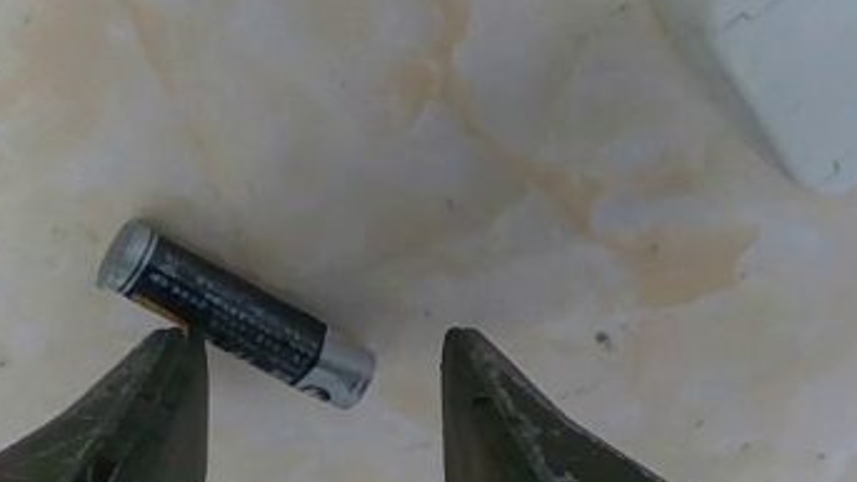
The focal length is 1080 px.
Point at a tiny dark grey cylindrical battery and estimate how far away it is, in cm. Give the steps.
Position in the image: (148, 273)
Opposite edges: (111, 248), (369, 385)
Size in the image = √((369 − 111)² + (385 − 248)²) = 292 px
Physical size ≈ 4.4 cm
Distance = focal length × physical size / size in the image = 1080 × 4.4 / 292 = 16.3 cm
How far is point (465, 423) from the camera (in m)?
0.119
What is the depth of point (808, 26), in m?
0.129
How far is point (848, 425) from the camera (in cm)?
18.6
